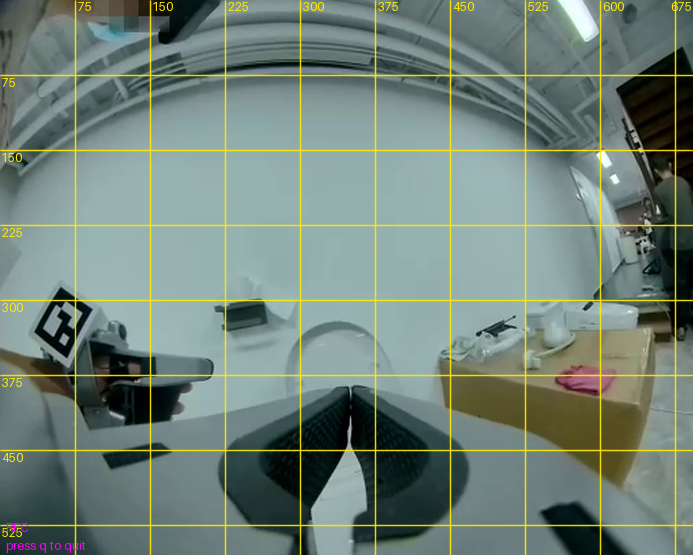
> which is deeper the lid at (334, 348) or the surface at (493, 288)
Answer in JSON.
{"estimate": "surface at (493, 288)"}
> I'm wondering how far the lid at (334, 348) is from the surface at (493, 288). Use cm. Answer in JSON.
{"estimate_cm": 102.2}
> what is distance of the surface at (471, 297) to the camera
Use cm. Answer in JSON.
{"estimate_cm": 101.0}
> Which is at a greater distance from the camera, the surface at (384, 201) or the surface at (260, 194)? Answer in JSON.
{"estimate": "surface at (384, 201)"}
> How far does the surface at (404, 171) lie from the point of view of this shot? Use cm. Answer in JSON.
{"estimate_cm": 104.7}
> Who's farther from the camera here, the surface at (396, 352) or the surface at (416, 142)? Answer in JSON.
{"estimate": "surface at (416, 142)"}
